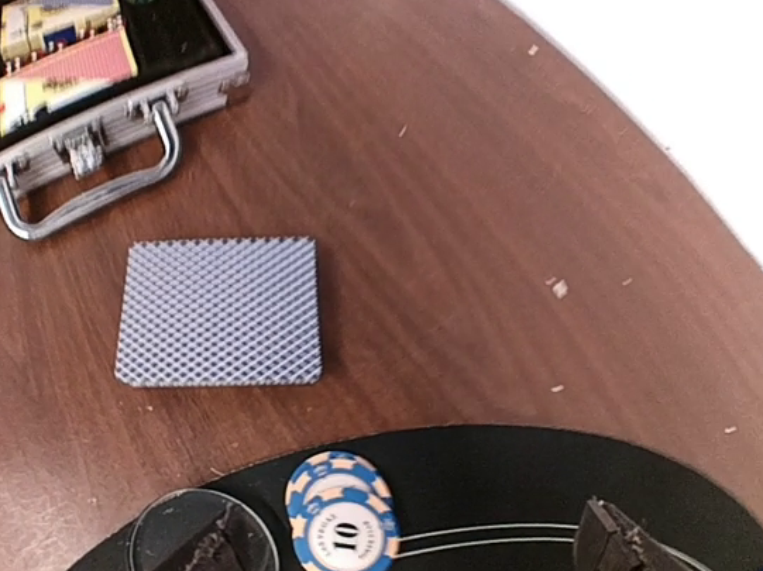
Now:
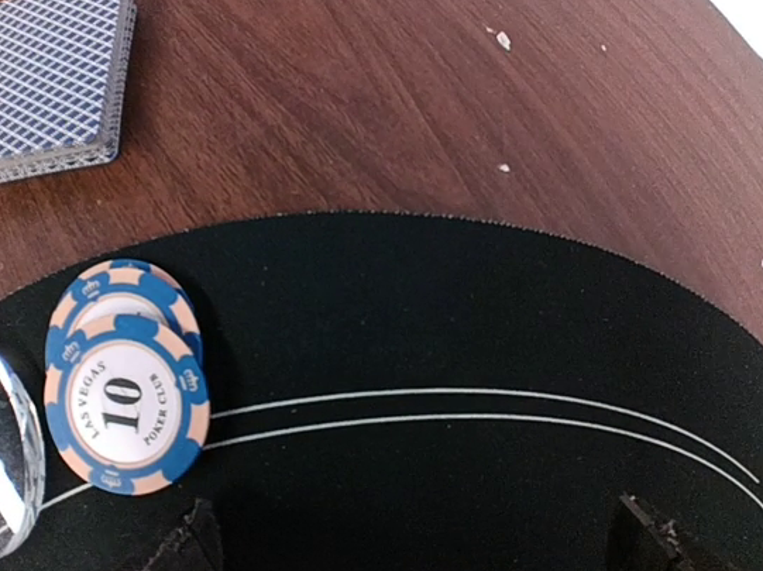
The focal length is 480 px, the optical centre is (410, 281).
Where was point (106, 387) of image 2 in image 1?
[336, 527]
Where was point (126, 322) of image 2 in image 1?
[350, 492]
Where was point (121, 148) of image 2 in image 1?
[322, 374]
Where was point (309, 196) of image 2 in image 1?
[445, 413]
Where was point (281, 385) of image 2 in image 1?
[431, 524]
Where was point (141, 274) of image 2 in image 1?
[352, 462]
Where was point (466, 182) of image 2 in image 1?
[534, 400]
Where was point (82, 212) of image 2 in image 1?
[297, 414]
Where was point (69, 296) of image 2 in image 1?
[305, 474]
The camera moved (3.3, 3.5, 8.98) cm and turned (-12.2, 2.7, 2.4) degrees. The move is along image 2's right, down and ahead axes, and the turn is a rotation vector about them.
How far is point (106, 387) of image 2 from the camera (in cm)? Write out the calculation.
Same point in image 1: (336, 527)
Lens distortion: too large to triangulate
Depth ≈ 8.7 cm
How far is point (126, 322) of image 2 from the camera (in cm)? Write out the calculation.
Same point in image 1: (350, 492)
Lens distortion: too large to triangulate
Depth ≈ 9.1 cm
